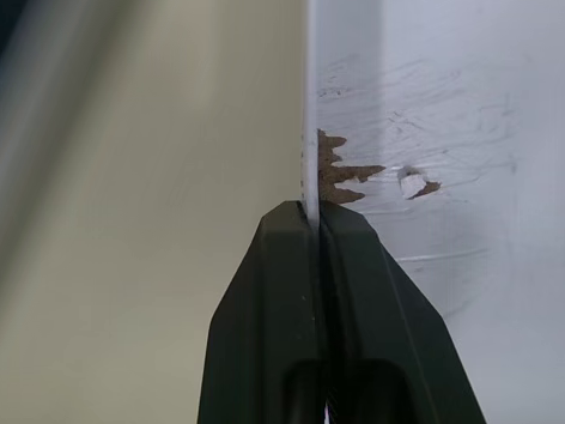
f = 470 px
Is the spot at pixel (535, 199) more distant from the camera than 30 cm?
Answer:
No.
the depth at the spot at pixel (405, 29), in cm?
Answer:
11.8
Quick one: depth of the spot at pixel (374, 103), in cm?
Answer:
11.8
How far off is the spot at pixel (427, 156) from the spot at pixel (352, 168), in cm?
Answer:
1.9
